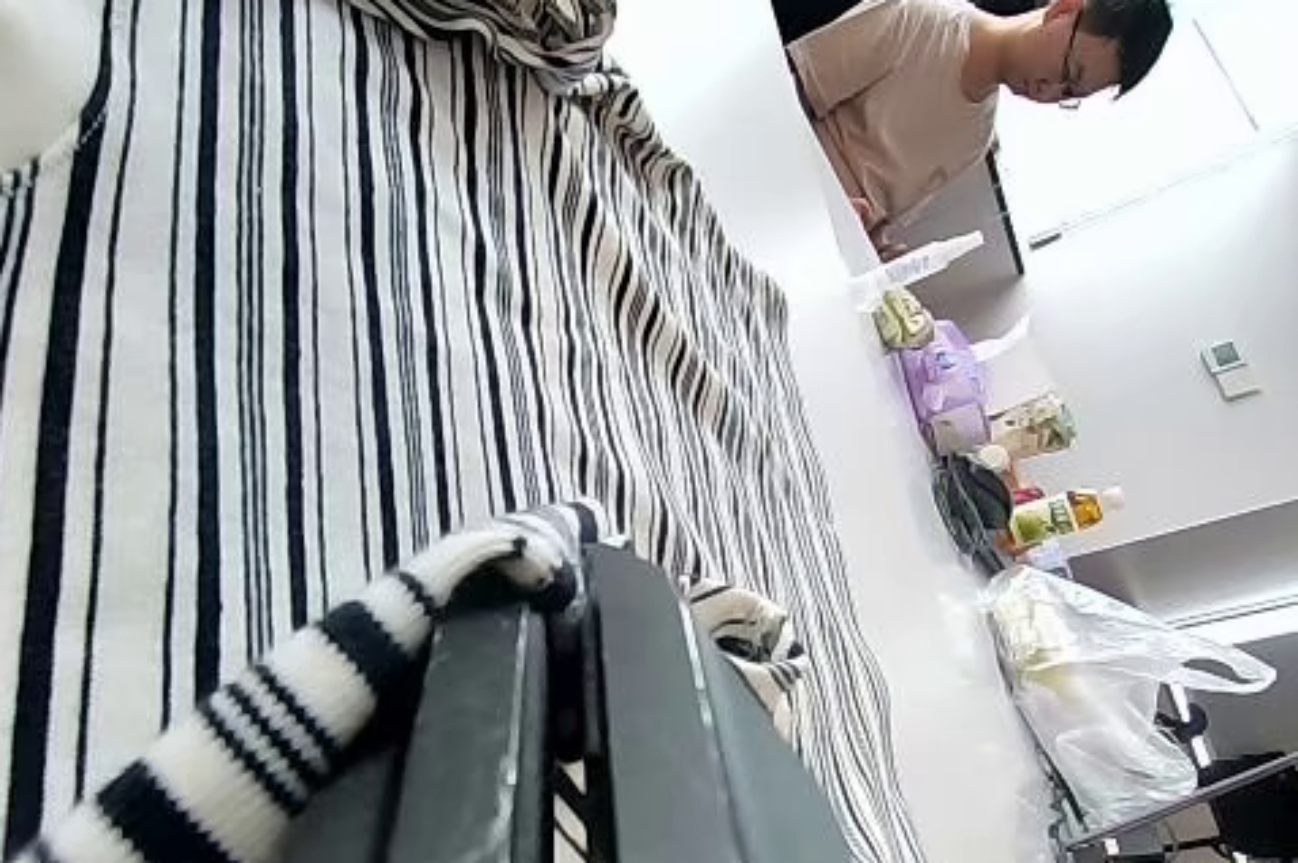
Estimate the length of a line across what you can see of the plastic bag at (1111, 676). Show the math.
Physical size: about 18.6 cm
Edges: (1068, 784), (1139, 610)
Size in the image = sqrt((1139 - 1068)^2 + (784 - 610)^2) = 188 px
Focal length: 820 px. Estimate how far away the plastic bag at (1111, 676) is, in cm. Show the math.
Depth = focal length * physical size / size in the image = 820 * 18.6 / 188 = 81.1 cm
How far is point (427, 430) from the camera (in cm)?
16.7
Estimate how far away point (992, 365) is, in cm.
92.8
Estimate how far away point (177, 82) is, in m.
0.147
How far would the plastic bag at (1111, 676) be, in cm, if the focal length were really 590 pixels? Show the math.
Depth = focal length * physical size / size in the image = 590 * 18.6 / 188 = 58.4 cm
